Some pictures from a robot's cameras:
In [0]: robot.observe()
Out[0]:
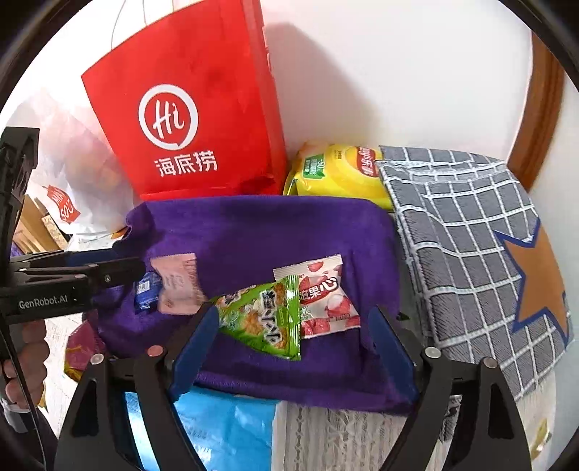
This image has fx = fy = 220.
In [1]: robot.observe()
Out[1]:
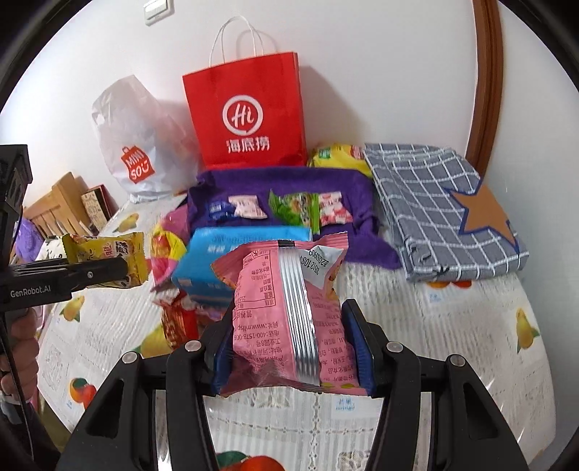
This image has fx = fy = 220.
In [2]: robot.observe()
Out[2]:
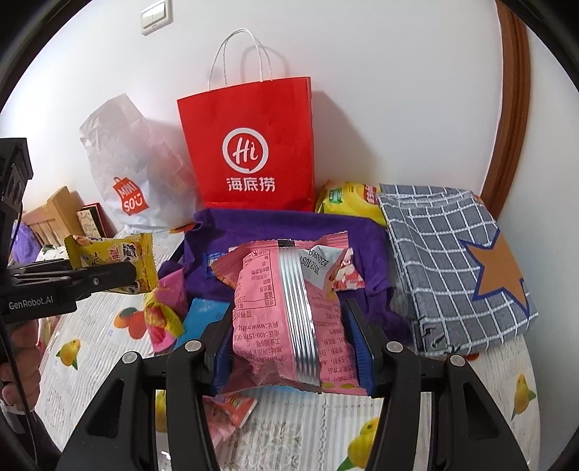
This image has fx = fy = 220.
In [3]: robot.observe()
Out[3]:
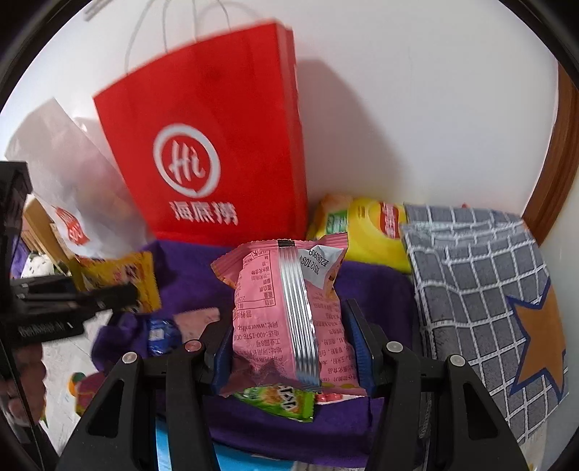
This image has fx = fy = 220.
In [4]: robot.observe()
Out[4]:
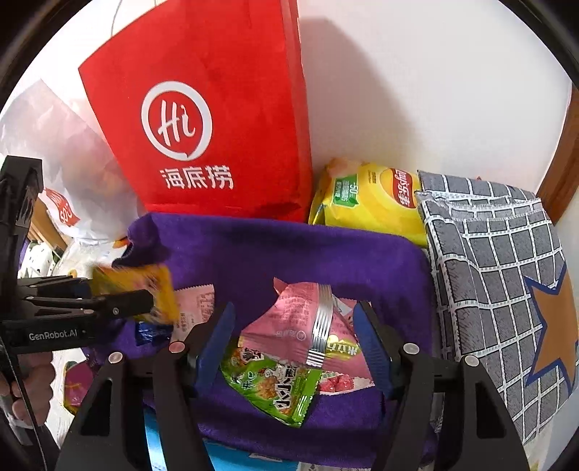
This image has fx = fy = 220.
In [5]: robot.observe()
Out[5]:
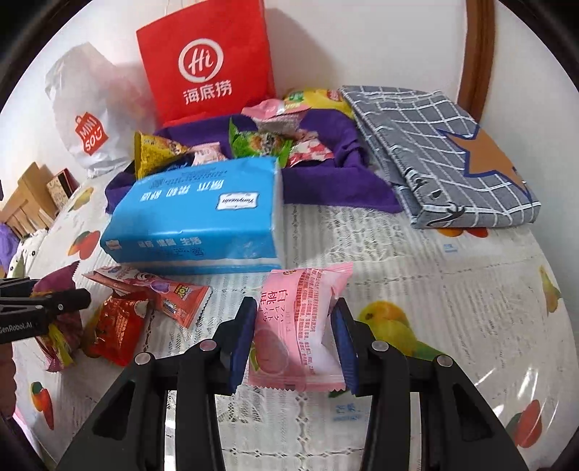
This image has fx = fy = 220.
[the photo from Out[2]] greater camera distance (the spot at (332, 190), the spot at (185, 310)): spot at (332, 190)
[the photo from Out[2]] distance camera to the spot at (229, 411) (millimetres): 178
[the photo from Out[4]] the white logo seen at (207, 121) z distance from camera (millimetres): 153
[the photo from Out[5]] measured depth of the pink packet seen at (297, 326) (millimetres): 92
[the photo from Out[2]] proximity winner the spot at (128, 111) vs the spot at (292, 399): spot at (292, 399)
